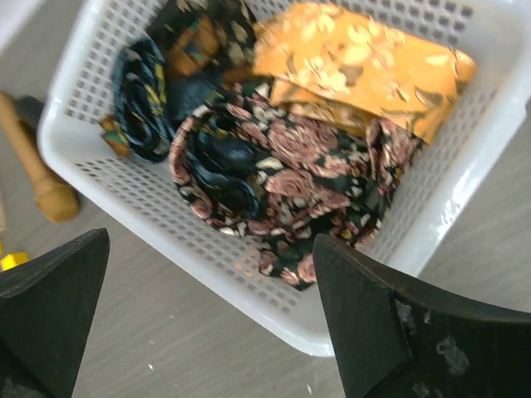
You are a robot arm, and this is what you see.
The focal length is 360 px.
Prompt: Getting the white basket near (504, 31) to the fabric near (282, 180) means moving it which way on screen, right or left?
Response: left

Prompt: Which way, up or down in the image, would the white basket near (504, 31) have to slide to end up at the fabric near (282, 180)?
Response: down

